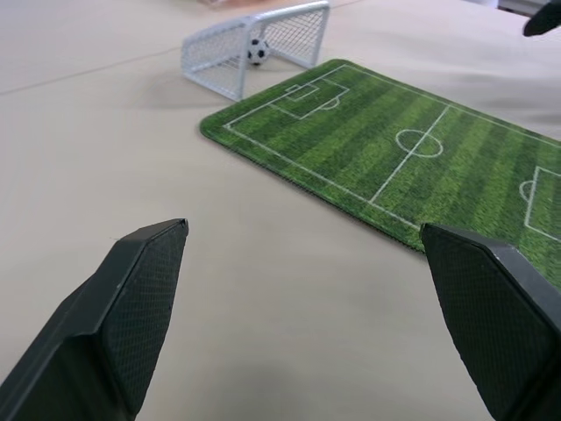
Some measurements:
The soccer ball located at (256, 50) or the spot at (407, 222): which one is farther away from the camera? the soccer ball located at (256, 50)
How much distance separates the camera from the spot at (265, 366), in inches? 4.3 inches
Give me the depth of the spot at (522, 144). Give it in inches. 10.2 inches
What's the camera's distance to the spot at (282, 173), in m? 0.201 metres
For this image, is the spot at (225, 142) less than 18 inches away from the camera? yes
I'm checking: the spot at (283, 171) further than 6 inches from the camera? yes
